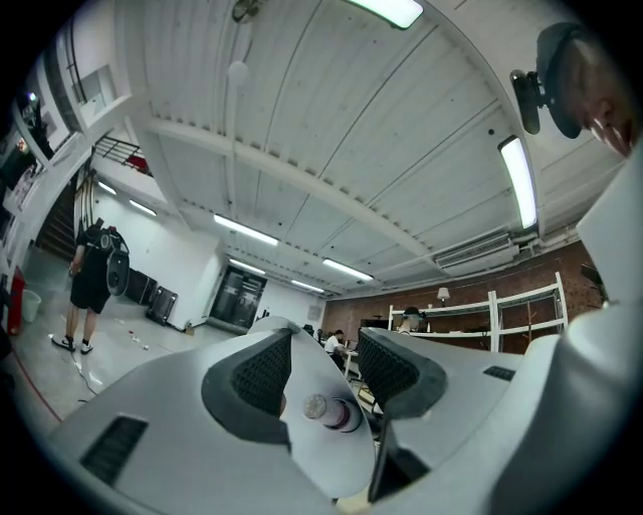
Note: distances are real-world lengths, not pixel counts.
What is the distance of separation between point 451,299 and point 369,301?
2622mm

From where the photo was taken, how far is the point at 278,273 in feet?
16.92

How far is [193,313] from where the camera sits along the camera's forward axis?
133.46 inches

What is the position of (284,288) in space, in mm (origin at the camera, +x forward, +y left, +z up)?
(5387, 1359, -1178)

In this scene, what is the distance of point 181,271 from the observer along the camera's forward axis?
10.319ft

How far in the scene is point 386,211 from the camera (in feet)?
6.53

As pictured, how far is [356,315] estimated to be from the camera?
500.5 cm

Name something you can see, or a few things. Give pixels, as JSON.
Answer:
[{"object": "bulb", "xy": [331, 411]}]

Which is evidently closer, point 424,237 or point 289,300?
point 424,237

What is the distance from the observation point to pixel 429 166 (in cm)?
124.7

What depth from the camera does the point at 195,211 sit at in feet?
9.36

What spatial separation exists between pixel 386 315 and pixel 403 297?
0.71 metres

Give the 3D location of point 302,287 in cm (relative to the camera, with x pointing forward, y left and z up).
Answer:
(557.1, 71.4, -116.8)

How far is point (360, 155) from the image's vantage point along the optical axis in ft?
4.51

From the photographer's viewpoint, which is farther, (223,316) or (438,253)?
(223,316)

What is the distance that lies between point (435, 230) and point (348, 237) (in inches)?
58.72

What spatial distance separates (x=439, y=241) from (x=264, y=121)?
3019 millimetres

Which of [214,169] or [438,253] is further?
[438,253]
